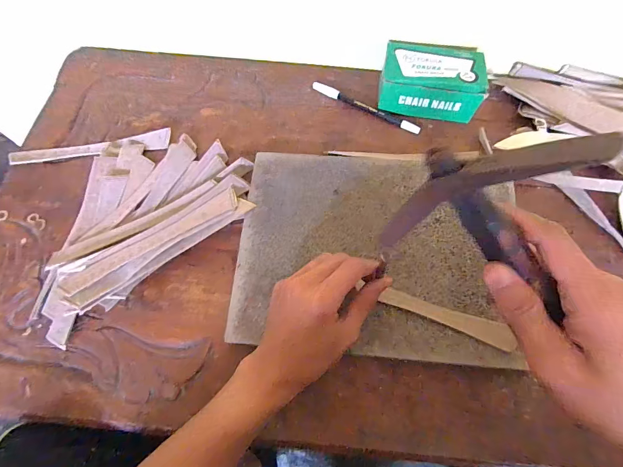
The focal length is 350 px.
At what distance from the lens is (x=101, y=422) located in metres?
0.327

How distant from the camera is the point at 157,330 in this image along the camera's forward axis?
1.163 feet

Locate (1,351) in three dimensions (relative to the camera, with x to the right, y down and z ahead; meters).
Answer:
(-0.297, 0.113, 0.347)

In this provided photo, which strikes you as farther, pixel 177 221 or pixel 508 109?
pixel 508 109

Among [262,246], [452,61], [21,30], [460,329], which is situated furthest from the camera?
[21,30]

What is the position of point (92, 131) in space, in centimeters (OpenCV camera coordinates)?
(-26.8, -12.6, 44.1)

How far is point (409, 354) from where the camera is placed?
328mm

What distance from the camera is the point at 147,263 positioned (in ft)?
1.158

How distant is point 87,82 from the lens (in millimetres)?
472

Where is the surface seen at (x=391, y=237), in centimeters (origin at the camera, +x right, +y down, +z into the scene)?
(8.6, 0.4, 36.9)

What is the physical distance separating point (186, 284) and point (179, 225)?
6.2 centimetres

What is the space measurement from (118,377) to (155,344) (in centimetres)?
4.3

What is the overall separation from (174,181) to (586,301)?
38.6 cm

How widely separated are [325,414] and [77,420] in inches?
8.95

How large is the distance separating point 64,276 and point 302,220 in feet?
0.791

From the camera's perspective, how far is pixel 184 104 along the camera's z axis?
45.5 cm

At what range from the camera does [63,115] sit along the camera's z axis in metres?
0.452

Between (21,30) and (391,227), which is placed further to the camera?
(21,30)

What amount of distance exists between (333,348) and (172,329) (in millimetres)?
176

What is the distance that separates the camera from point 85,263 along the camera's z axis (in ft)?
1.158

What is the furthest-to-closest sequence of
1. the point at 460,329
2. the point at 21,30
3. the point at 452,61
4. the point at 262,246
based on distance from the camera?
the point at 21,30, the point at 452,61, the point at 262,246, the point at 460,329

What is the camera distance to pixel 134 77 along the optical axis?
1.571 ft
